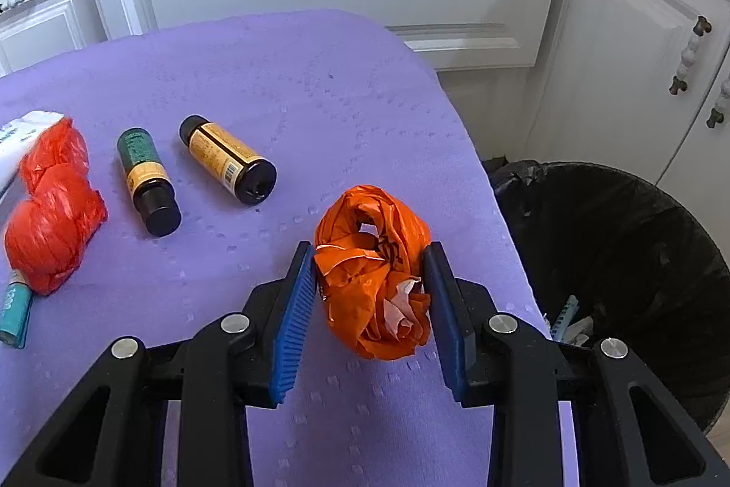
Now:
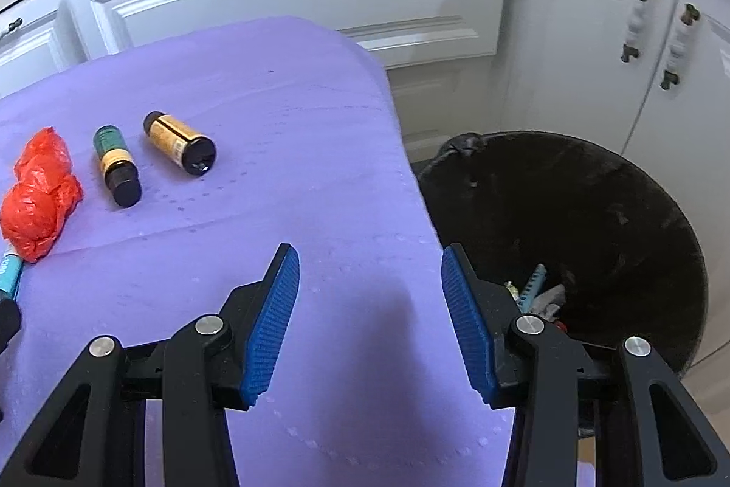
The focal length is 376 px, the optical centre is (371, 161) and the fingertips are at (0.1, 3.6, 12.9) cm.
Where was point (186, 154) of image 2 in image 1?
[241, 181]
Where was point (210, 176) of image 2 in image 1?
[268, 207]
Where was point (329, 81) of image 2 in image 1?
[401, 95]
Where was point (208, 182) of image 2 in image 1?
[265, 215]
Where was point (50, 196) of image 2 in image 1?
[73, 224]
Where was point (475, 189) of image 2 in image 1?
[527, 218]
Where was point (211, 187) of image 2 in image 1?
[271, 222]
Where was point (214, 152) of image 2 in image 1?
[274, 177]
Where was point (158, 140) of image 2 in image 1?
[201, 155]
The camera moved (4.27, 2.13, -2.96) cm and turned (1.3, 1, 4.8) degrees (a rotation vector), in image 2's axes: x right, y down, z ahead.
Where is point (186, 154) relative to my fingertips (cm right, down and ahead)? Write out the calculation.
Same point in image 1: (241, 181)
Lens distortion: too large to triangulate
Estimated depth: about 19.1 cm
Right of the camera: about -10.3 cm
Down from the camera: about -0.4 cm
From the fingertips = (right, down, depth) - fingertips = (-10.3, -0.4, 19.1) - (0.1, 3.6, 12.9) = (-10.4, -4.0, 6.2) cm
Is that point where the fingertips would close? no
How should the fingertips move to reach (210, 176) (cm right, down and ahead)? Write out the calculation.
Same point in image 1: (268, 207)
Lens distortion: too large to triangulate
Estimated depth: about 20.2 cm
Right of the camera: about -9.3 cm
Down from the camera: about 0.9 cm
From the fingertips = (right, down, depth) - fingertips = (-9.3, 0.9, 20.2) - (0.1, 3.6, 12.9) = (-9.4, -2.7, 7.3) cm
Is that point where the fingertips would close? no
